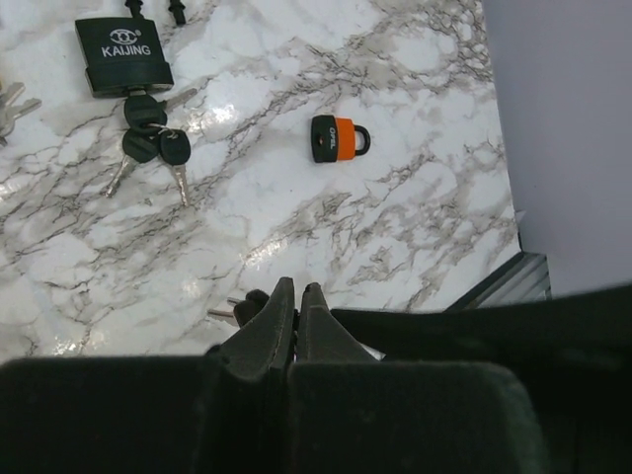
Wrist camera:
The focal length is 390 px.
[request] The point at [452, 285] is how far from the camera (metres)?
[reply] 0.541 m
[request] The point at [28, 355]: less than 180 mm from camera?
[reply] no
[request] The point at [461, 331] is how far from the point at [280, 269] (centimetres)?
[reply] 27.5 cm
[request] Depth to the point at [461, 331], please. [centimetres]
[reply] 12.8 cm
